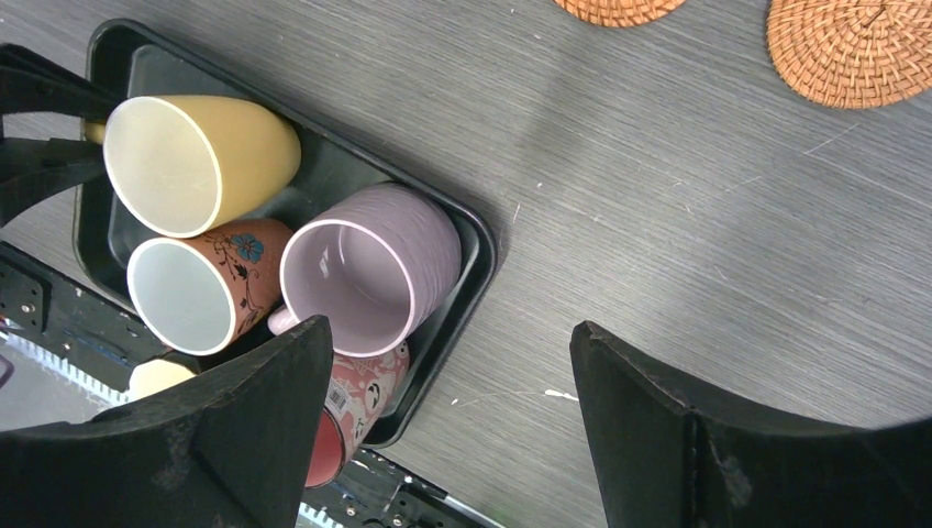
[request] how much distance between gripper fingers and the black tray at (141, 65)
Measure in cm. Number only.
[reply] 37.5
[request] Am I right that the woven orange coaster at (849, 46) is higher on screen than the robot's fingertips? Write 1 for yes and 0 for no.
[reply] 1
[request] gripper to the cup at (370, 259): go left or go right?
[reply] left
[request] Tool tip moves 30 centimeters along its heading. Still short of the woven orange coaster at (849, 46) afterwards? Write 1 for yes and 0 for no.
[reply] 0
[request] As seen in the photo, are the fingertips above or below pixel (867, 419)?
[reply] above
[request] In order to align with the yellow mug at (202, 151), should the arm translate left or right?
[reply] left
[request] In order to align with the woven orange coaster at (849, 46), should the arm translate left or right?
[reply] right
